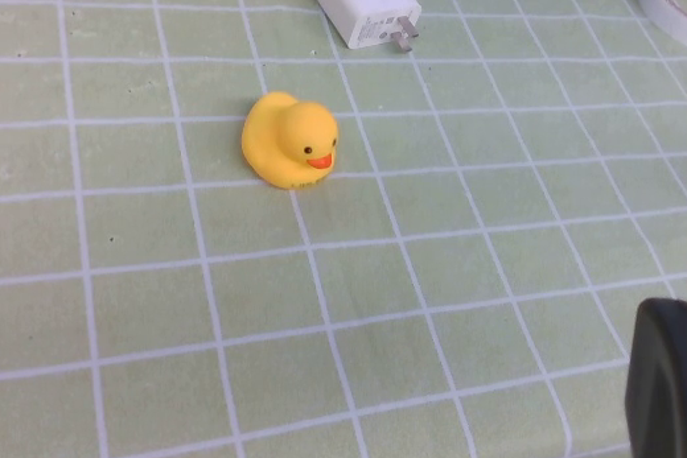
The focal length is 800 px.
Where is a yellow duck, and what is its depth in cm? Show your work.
Location: (288, 139)
Edges: (243, 128), (334, 156)
Size in the image = √((334 - 243)² + (156 - 128)²) = 95 px
True size ≈ 4.7 cm
Distance from the camera = focal length · true size / size in the image = 800 · 4.7 / 95 = 39.6 cm
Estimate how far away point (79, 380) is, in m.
0.302
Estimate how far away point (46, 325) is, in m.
0.311
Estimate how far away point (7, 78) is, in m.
0.377
